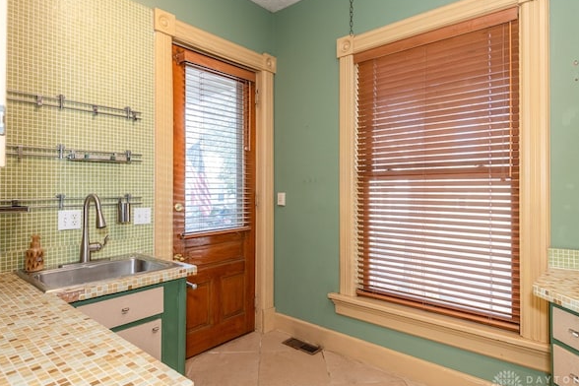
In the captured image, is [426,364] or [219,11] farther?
[219,11]

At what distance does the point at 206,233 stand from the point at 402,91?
5.95 feet

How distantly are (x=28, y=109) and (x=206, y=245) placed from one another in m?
1.47

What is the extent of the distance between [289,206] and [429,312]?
4.58ft

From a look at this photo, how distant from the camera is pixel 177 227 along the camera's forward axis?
2.54 m

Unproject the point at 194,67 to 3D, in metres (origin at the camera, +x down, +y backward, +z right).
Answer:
(-0.97, -2.62, -0.73)

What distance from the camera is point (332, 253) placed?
2.79 metres

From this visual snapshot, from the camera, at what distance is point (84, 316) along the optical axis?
42.7 inches

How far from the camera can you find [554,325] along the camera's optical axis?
1546 mm

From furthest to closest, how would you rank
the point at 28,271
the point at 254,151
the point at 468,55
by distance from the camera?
the point at 254,151 > the point at 468,55 > the point at 28,271

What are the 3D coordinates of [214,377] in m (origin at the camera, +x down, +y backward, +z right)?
(1.25, -2.34, -0.51)

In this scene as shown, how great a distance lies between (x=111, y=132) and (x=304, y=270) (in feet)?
6.01

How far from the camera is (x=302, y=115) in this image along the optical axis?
2.96 m

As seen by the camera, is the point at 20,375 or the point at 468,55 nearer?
the point at 20,375

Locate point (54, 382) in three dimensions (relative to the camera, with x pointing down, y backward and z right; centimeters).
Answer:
(40, -72, -49)

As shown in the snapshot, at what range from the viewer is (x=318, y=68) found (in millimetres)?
2861

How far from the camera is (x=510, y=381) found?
6.56 ft

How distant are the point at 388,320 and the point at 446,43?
6.31ft

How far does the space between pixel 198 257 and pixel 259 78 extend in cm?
167

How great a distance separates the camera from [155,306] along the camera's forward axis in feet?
5.87

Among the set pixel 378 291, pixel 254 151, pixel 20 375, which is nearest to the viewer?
pixel 20 375

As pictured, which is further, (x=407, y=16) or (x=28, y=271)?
(x=407, y=16)

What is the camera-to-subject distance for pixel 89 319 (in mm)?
1063
